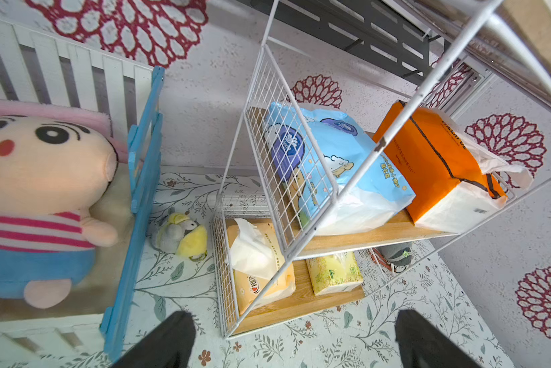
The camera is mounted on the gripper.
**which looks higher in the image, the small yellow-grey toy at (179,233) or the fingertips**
The small yellow-grey toy at (179,233) is higher in the image.

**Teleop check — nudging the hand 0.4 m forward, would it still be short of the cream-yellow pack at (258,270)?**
Nope.

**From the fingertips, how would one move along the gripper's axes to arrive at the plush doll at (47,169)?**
Estimate: 0.235 m to the left, 0.014 m up and 0.133 m forward.

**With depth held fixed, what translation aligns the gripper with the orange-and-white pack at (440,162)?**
0.153 m to the right and 0.006 m up, roughly.

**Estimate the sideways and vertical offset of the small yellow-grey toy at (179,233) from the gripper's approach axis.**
To center the small yellow-grey toy at (179,233) on the tool axis, the gripper moves 0.184 m to the left and 0.117 m down.

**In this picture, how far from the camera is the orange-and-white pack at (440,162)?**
The camera is 0.246 m from the orange-and-white pack at (440,162).

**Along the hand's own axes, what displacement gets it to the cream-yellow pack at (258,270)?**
The TCP reaches the cream-yellow pack at (258,270) after a tool-frame translation of 0.064 m to the left, 0.166 m down and 0.198 m forward.

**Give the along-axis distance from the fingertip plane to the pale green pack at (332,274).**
0.246 m or so.

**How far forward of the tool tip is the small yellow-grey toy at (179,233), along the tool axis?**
The small yellow-grey toy at (179,233) is 0.219 m ahead.

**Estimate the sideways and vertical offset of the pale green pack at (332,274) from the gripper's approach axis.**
In the gripper's frame, pointing the fingers straight at the pale green pack at (332,274) calls for a shift of 0.057 m to the right and 0.222 m down.

